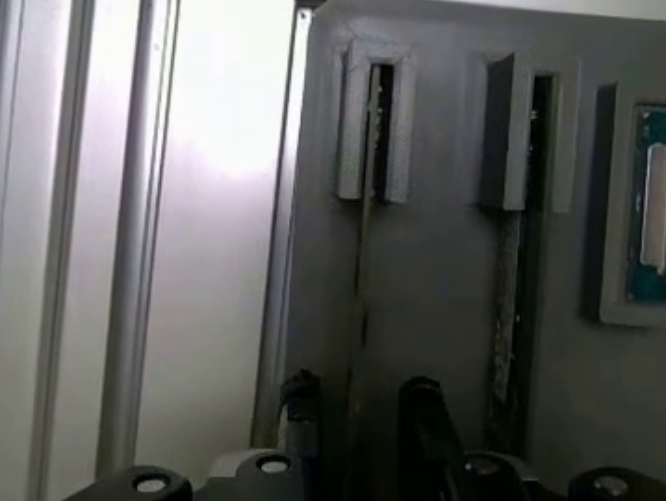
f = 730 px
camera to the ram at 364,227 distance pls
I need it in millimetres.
160 millimetres

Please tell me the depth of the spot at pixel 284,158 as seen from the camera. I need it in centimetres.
18.9 centimetres

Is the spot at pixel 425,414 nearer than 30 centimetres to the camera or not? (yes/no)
yes

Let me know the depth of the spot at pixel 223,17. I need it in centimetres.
18.3 centimetres

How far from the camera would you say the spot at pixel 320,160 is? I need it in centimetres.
17.6 centimetres

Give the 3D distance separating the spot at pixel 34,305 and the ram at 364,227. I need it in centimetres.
9.2 centimetres

